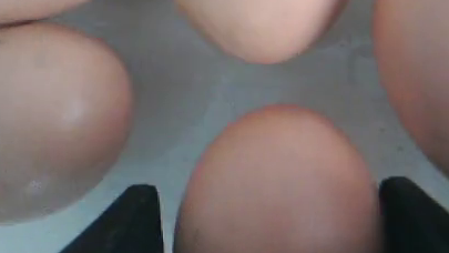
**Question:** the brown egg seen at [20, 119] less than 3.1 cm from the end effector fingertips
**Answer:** no

